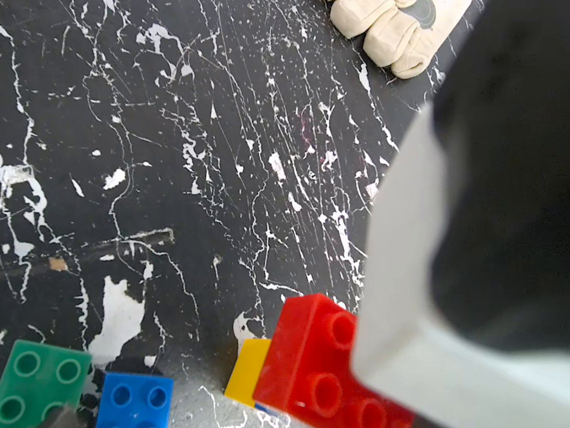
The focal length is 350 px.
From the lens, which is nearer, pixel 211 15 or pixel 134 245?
pixel 134 245

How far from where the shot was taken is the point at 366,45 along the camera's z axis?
1.102 feet

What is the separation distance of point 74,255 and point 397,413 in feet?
0.521

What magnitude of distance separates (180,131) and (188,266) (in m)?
0.083

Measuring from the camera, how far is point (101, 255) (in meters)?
0.174

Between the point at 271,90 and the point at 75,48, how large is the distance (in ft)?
0.443

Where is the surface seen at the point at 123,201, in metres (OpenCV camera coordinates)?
(-0.092, -0.007, 0.187)

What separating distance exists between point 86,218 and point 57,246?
0.019 metres

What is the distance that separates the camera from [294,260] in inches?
9.32

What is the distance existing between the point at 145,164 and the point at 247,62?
116 mm

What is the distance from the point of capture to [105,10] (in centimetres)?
21.5

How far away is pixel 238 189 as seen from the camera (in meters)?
0.229

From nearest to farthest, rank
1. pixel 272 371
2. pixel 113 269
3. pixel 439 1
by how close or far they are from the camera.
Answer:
pixel 272 371 → pixel 113 269 → pixel 439 1

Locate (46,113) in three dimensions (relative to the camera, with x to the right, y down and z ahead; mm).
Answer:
(-132, -52, 179)

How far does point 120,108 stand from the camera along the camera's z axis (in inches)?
7.95

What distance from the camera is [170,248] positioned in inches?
7.63

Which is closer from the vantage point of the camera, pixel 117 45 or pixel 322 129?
pixel 117 45

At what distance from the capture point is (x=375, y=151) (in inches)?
12.31

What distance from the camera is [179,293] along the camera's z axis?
0.621ft

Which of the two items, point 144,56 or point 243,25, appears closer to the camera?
point 144,56

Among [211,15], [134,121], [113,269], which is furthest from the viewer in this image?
[211,15]

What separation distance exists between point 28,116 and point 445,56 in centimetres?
42.0

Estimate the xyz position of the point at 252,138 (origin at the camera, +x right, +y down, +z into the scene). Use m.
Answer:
(-0.025, -0.050, 0.247)
